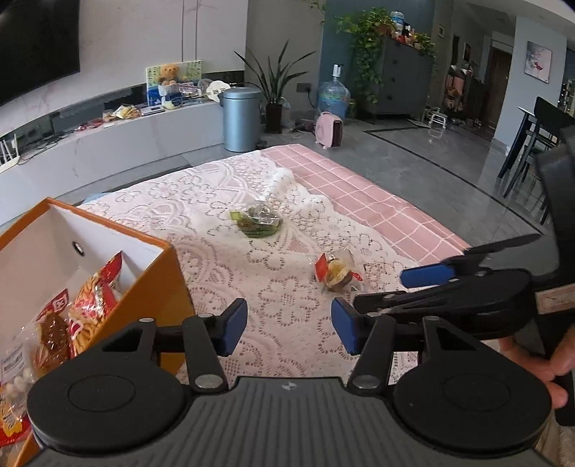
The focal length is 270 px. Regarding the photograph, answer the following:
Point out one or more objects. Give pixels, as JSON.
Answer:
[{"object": "lace cloth", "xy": [288, 273]}]

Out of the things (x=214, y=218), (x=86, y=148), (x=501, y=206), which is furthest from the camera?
(x=501, y=206)

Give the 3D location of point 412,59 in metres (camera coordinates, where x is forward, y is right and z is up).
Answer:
(2.198, 1.354, 1.956)

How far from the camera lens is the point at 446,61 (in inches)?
118.69

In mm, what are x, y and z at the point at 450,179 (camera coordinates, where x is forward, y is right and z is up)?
(1609, 1151, 428)

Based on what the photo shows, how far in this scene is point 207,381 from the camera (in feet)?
0.198

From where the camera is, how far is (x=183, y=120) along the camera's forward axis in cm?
144.2

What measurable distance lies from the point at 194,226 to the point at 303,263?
0.550ft

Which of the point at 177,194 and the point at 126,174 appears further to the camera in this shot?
the point at 126,174

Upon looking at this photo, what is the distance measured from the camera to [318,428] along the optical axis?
0.048m

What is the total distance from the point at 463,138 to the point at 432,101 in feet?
2.945

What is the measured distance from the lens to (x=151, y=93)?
4.545 ft

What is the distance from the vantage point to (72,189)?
1203 millimetres

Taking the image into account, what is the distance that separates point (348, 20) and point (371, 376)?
8.608ft

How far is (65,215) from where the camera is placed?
21.5 cm

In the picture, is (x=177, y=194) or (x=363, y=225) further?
(x=177, y=194)

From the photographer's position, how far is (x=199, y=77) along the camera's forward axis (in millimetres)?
1525

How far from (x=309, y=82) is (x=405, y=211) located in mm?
2161
